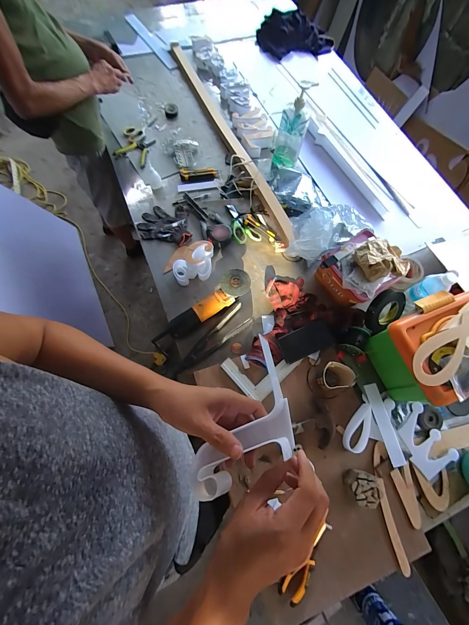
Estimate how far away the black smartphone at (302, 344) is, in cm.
75.9
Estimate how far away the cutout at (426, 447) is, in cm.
70.8
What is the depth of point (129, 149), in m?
0.98
